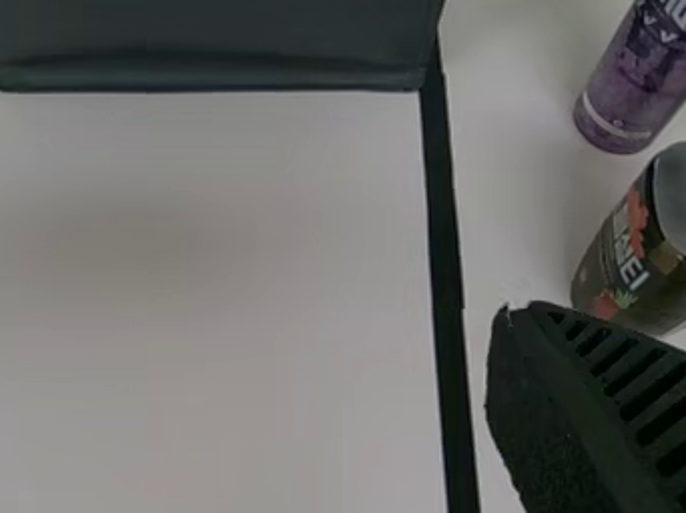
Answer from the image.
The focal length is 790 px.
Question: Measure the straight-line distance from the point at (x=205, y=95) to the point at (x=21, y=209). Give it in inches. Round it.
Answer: Around 6 inches.

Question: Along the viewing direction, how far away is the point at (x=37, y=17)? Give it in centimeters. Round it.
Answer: That's 46 centimeters.

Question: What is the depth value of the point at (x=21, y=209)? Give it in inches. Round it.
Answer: The point at (x=21, y=209) sits about 19 inches away.

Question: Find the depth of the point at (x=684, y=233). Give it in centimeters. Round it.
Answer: It's about 37 centimeters away.

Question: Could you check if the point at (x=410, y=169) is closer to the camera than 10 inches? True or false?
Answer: False.

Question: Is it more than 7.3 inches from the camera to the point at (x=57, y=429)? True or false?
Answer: True.

